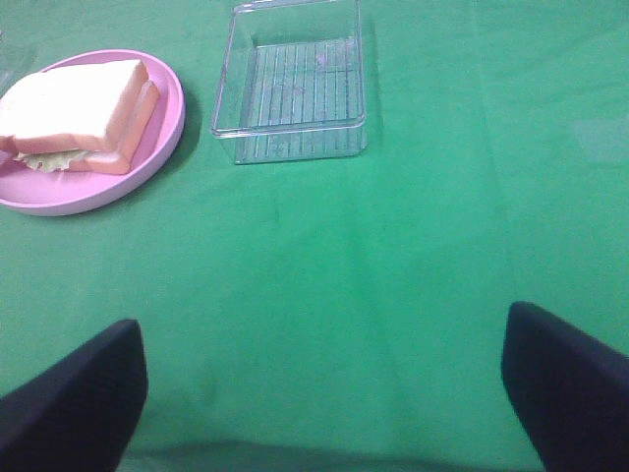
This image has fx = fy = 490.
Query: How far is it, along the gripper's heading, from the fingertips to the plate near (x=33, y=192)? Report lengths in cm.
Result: Counting only the direction the gripper points, the plate is ahead of the jaw tips by 33.1 centimetres.
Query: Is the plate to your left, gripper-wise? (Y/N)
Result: Y
